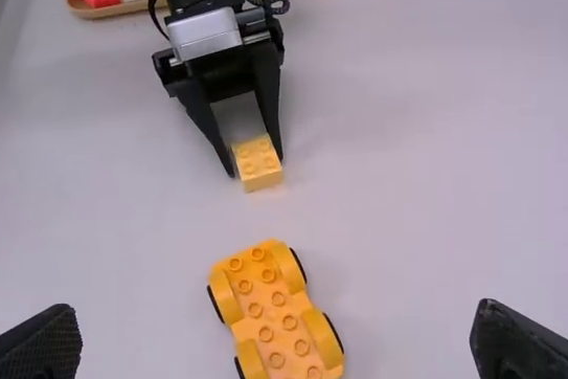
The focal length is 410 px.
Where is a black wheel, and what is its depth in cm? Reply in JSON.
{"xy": [239, 368], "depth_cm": 23.5}
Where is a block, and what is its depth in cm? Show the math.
Pixel: (259, 164)
Endpoints: (250, 140), (265, 187)
Apparent size = √((265 − 250)² + (187 − 140)²) = 49 px
Physical size ≈ 3.9 cm
Distance = focal length × physical size ÷ apparent size = 410 × 3.9 ÷ 49 = 32.6 cm
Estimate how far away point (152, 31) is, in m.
0.440
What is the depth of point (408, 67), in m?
0.383
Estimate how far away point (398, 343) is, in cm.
25.6
